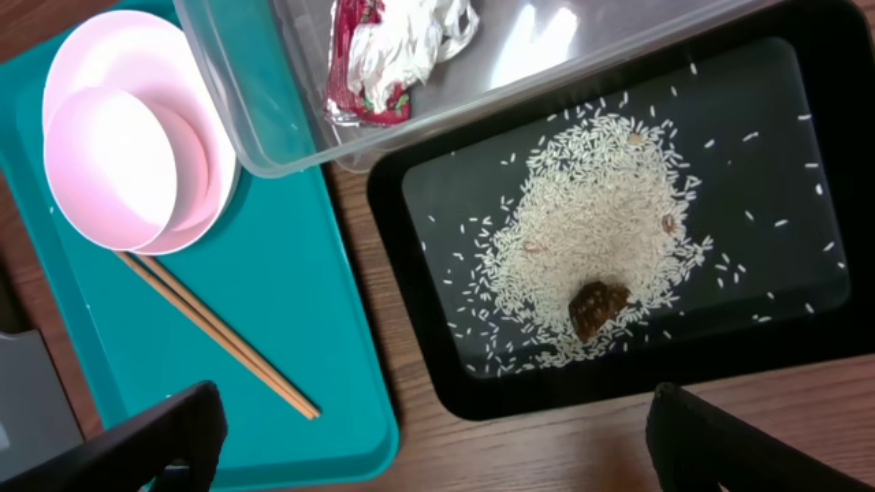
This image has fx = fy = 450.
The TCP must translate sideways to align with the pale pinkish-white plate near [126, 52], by 25 cm left.
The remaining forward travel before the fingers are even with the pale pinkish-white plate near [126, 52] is 31 cm.
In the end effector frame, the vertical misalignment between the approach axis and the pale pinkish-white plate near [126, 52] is 6 cm up.
